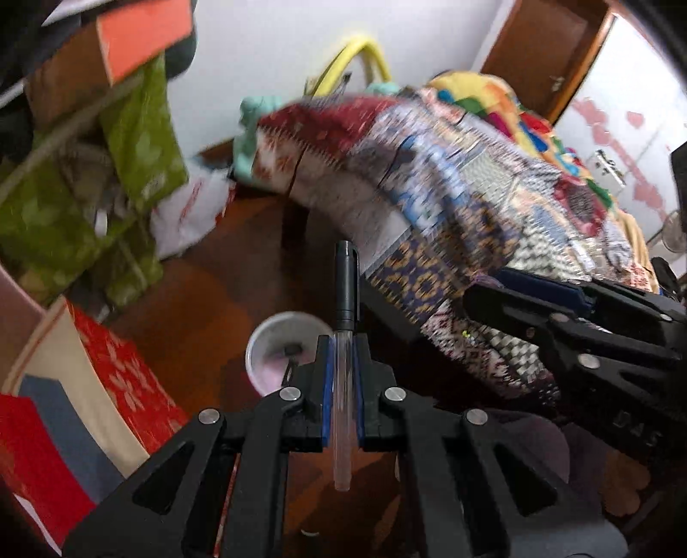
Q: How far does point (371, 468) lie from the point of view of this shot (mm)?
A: I'd say 554 mm.
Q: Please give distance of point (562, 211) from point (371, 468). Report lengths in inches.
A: Roughly 33.0 in.
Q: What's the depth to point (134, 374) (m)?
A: 0.390 m.
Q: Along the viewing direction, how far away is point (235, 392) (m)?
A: Roughly 0.582 m from the viewpoint.
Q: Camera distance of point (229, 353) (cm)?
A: Roughly 62.6 cm from the viewpoint.
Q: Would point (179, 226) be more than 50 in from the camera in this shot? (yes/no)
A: no
